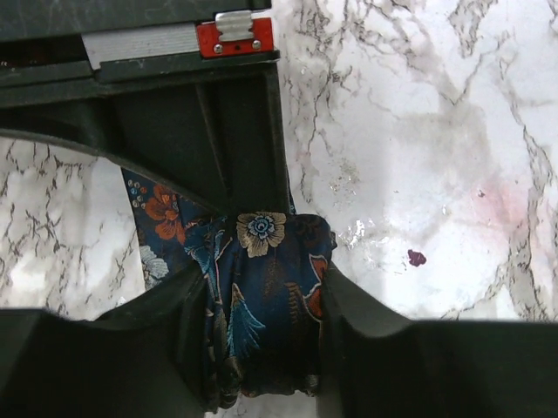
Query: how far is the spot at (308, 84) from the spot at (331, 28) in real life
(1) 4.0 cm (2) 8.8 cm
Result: (1) 4.0 cm
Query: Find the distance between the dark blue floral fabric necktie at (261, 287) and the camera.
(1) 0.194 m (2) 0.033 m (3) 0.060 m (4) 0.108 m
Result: (4) 0.108 m
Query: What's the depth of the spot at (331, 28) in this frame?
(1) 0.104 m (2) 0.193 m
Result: (2) 0.193 m
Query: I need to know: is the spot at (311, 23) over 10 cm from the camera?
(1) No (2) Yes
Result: (2) Yes
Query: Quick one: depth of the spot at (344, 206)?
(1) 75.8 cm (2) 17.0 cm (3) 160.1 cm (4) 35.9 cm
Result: (2) 17.0 cm
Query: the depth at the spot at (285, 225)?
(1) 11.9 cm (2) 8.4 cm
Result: (1) 11.9 cm
